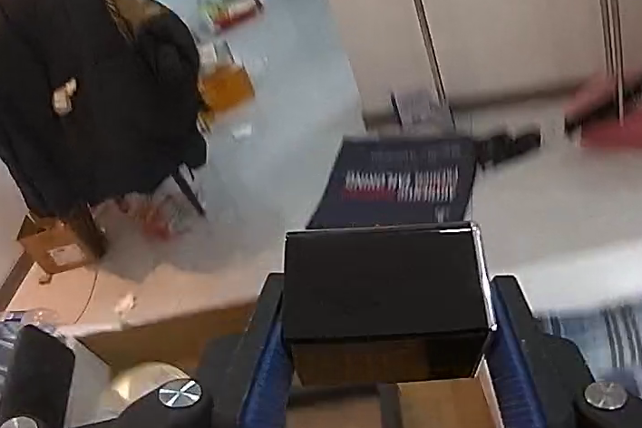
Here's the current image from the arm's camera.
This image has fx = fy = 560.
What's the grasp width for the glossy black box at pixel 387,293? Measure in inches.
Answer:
1.5 inches.
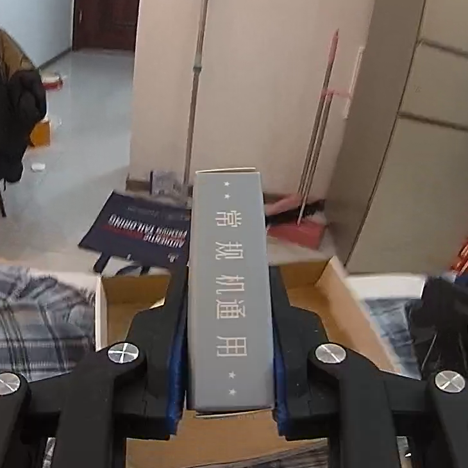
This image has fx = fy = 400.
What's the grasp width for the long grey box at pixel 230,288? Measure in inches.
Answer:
0.8 inches.
